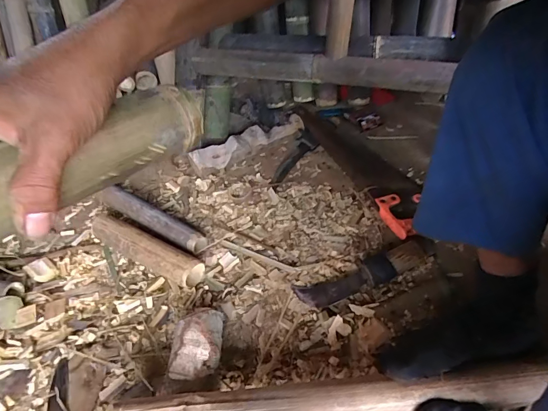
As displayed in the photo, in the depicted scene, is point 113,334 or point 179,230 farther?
point 179,230

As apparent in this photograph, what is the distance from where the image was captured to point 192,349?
530mm

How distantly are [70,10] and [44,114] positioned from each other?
105.9 cm

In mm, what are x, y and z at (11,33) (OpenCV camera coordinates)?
(-836, -549, 1160)

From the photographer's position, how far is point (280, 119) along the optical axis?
93.6 centimetres

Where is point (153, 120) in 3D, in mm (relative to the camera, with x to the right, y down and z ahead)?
(-99, -70, 300)

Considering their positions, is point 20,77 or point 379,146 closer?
point 20,77

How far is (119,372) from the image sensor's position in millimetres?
571

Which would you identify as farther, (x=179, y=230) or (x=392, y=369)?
(x=179, y=230)

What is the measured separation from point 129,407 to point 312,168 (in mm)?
612

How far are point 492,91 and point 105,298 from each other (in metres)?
0.67

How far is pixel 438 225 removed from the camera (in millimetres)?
426

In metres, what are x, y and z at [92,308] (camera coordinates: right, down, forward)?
(-0.327, 0.185, 0.657)

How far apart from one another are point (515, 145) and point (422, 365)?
304 millimetres

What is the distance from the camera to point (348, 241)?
2.371 ft

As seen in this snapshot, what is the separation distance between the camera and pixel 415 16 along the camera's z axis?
1102mm

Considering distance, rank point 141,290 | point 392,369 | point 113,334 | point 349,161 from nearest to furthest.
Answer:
point 392,369 < point 113,334 < point 141,290 < point 349,161

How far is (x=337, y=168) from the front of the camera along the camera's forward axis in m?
0.88

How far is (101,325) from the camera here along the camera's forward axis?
0.63 m

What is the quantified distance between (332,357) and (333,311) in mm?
78

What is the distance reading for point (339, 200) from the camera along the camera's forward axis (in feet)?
2.64

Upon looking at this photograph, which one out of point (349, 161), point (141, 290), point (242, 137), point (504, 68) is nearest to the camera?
point (504, 68)

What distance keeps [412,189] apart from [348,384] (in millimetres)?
458
